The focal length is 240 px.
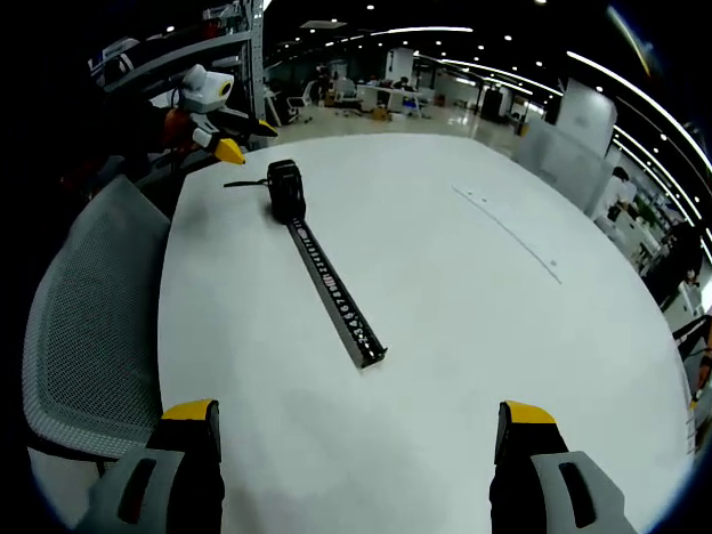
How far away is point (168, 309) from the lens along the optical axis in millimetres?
239

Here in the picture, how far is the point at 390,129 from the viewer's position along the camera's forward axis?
325.0 cm

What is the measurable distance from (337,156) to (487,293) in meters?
0.472

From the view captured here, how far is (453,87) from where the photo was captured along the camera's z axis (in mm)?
4079

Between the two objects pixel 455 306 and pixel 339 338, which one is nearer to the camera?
pixel 339 338

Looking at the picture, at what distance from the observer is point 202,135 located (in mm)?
238

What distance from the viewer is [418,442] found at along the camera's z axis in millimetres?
166

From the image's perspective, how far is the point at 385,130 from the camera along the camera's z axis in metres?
3.177

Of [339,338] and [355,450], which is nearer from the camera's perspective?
[355,450]

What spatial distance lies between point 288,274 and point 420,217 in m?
0.238

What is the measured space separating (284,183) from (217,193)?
0.226 metres

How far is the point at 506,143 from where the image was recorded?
12.644 ft

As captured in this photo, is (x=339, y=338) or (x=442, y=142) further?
(x=442, y=142)

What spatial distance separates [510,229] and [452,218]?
13.3 cm

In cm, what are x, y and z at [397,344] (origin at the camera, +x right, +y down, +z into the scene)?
(4.2, 7.8, 23.4)

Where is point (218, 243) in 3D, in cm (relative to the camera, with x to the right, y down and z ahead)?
(-20.9, -3.9, 32.6)

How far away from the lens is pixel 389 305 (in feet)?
0.876

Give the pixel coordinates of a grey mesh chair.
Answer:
[90,326]
